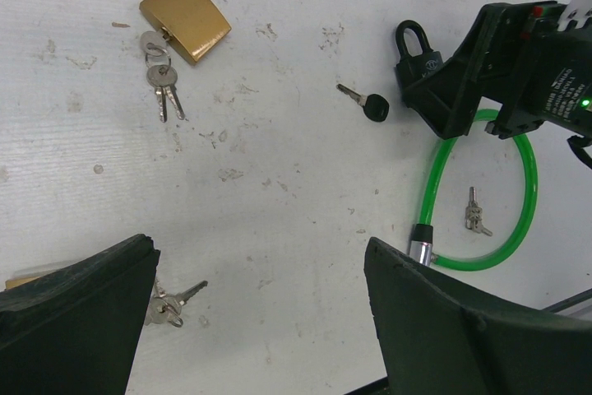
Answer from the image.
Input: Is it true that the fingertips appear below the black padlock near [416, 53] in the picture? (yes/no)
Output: yes
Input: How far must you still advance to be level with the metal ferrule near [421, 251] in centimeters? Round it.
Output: 12 cm
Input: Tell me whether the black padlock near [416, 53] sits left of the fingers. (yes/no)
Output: no
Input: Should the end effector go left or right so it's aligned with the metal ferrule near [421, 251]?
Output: right
